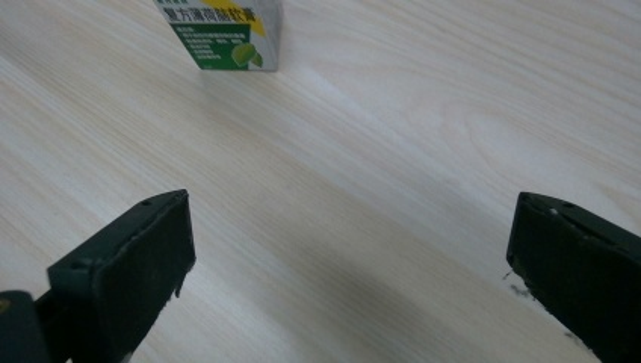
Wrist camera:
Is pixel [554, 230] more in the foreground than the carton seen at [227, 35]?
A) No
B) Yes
B
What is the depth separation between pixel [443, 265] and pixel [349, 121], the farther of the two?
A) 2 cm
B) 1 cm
A
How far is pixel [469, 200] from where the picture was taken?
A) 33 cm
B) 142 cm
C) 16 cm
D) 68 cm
C
